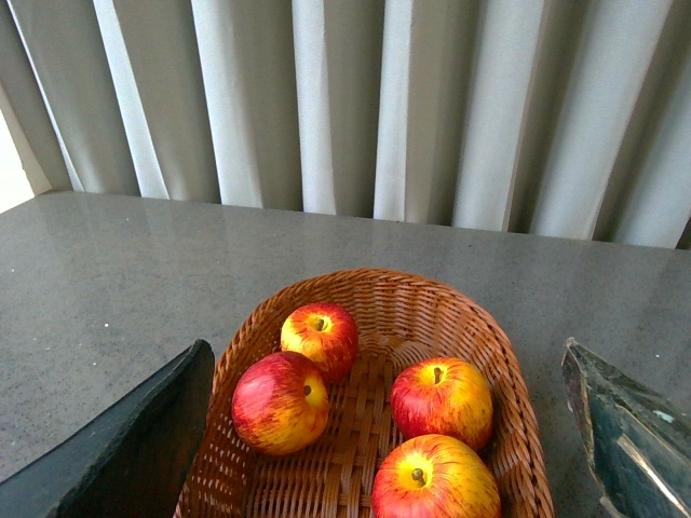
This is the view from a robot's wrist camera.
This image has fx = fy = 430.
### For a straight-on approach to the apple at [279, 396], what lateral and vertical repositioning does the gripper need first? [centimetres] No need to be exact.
left 5 cm / down 16 cm

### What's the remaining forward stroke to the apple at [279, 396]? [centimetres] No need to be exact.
13 cm

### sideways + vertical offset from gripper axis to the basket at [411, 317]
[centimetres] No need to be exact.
right 6 cm / down 20 cm

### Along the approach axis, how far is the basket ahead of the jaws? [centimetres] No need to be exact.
28 cm

